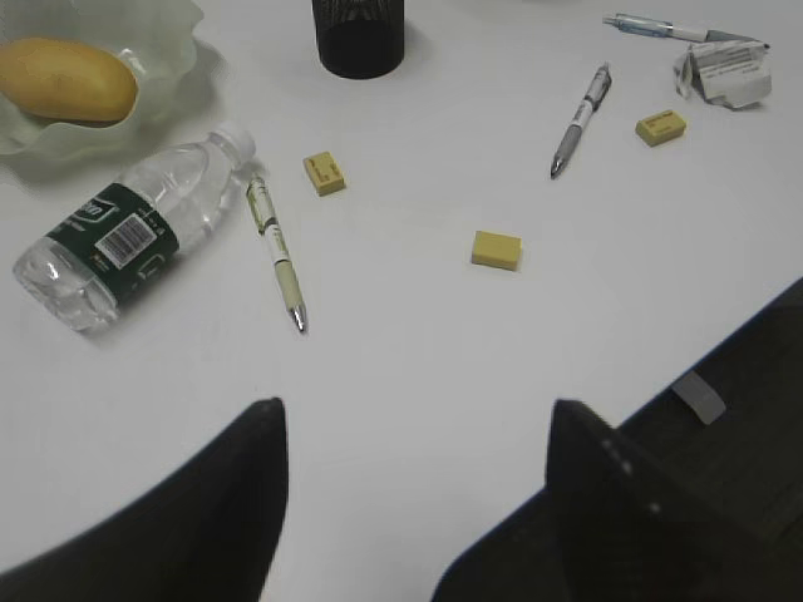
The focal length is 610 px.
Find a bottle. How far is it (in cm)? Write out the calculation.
Pixel: (159, 207)
Endpoints: (46, 307), (240, 129)
Size in pixels = sqrt((240 - 46)^2 + (307 - 129)^2) = 263 px
Actual size: about 17.3 cm
Depth = focal length * actual size / size in pixels = 610 * 17.3 / 263 = 40.1 cm
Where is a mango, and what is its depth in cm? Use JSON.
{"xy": [59, 80], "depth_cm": 46.7}
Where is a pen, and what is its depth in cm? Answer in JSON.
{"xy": [260, 201], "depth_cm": 44.7}
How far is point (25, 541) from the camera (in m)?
0.321
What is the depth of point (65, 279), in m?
0.362
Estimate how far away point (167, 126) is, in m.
0.505
